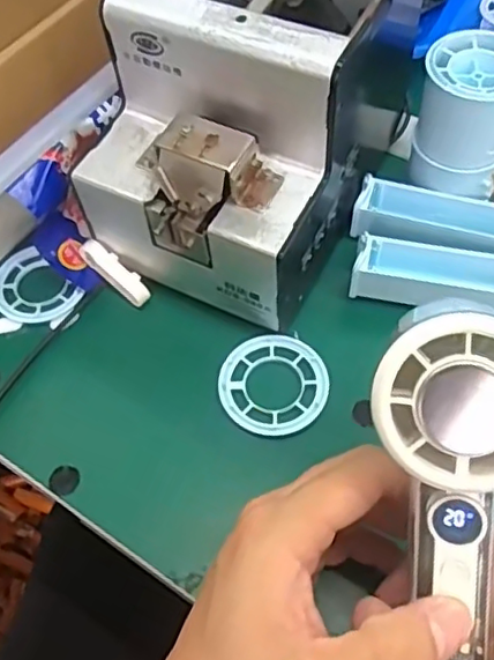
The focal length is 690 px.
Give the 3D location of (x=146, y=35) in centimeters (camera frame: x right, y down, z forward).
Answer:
(-4.9, -14.2, 32.2)

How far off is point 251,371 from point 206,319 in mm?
64

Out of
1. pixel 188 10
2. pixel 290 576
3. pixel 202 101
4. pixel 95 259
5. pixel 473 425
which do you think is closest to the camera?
pixel 473 425

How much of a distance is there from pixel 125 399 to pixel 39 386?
0.170 ft

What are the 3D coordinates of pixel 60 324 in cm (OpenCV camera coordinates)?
(-10.8, -0.3, 39.6)

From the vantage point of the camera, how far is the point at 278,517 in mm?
259

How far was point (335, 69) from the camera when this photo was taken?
11.51 inches

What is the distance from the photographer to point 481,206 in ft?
1.311

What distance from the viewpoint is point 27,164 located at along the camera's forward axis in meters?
0.351

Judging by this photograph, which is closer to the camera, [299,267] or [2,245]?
[299,267]

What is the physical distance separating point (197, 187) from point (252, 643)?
0.657ft

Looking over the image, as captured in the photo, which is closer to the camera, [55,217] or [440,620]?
[440,620]

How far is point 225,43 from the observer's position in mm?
304

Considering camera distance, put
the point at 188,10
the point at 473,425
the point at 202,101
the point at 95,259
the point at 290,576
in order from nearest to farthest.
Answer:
1. the point at 473,425
2. the point at 290,576
3. the point at 188,10
4. the point at 202,101
5. the point at 95,259

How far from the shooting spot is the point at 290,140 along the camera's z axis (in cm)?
33.6

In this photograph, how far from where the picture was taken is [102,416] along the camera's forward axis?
16.02 inches

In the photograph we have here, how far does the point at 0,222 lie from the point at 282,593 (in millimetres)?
267

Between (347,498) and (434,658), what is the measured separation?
0.058 metres

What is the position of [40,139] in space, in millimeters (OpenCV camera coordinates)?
(-108, -100, 354)

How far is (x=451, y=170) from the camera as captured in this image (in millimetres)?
387

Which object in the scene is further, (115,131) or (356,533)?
(115,131)

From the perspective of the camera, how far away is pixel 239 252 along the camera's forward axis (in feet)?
1.127

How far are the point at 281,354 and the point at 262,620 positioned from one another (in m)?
0.164
